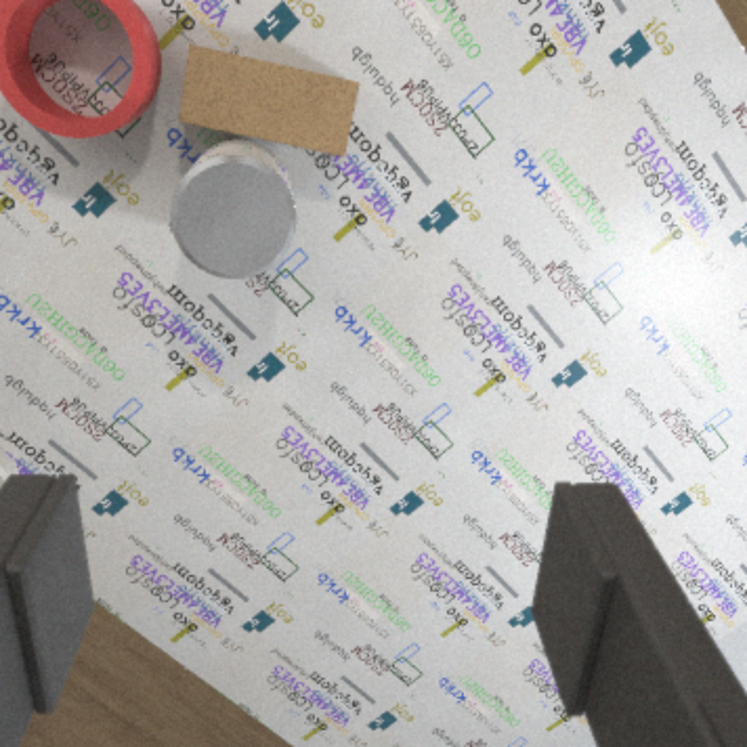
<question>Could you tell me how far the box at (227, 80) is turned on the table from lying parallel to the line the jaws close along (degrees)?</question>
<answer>Roughly 10°</answer>
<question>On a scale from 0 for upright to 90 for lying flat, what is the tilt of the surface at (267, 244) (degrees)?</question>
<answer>Roughly 89°</answer>
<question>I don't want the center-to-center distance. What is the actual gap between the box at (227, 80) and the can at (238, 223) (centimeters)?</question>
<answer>Roughly 0.6cm</answer>
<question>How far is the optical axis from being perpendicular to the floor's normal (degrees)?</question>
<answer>Roughly 65°</answer>
